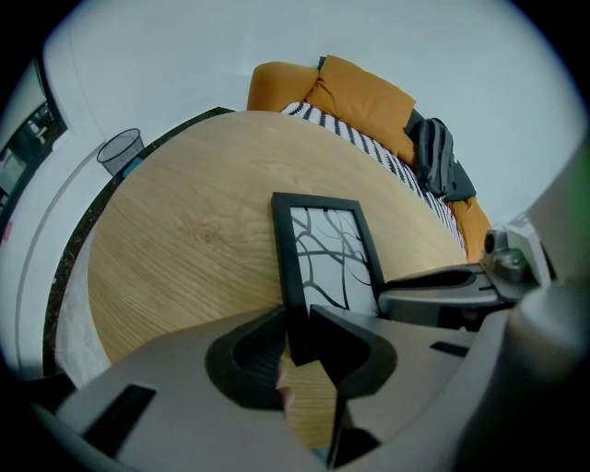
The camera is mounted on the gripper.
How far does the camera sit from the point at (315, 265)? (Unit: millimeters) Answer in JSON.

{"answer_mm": 122}

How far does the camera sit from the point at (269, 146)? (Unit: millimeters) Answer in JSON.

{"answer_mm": 173}

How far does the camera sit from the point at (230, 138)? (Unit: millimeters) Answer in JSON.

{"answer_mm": 157}

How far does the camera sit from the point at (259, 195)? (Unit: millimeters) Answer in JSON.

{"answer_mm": 136}

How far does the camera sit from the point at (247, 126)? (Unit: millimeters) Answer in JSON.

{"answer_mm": 178}

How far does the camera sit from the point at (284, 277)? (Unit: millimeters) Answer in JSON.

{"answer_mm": 113}

